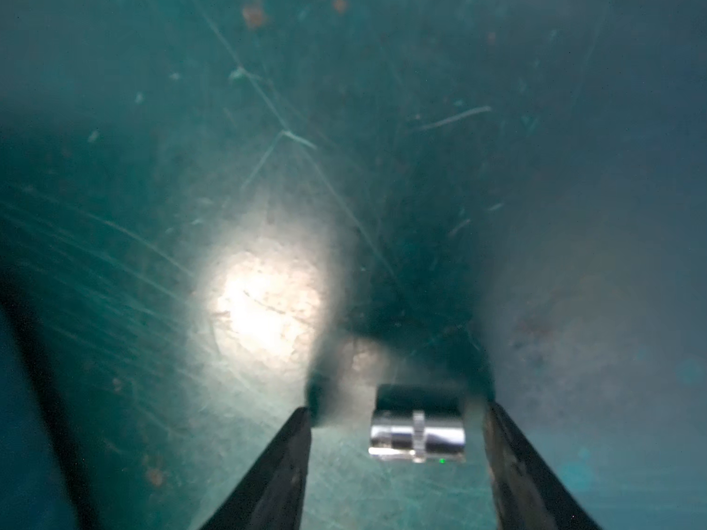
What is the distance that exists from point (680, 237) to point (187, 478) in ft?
0.528

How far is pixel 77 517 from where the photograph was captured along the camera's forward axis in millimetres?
130

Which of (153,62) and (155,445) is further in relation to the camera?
(155,445)

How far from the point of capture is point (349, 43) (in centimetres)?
6.5

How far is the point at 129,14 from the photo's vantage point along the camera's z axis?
6.9 cm

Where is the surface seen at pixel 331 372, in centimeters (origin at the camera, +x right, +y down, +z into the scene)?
(-0.6, 2.9, 9.4)

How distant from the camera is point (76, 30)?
0.237ft

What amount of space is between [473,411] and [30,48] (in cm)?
13.5

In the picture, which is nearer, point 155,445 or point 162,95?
point 162,95

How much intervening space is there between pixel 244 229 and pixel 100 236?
3.8cm

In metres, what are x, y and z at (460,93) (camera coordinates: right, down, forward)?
(0.023, -0.034, 0.064)

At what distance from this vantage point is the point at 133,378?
0.104 m

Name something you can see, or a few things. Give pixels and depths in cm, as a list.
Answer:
- tabletop [428,130]: 6.8 cm

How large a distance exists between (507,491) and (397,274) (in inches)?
2.28

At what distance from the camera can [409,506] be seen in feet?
0.356

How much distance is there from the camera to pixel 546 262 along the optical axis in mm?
74

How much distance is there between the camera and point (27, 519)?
10.3 cm

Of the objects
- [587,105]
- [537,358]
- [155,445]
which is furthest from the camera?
[155,445]
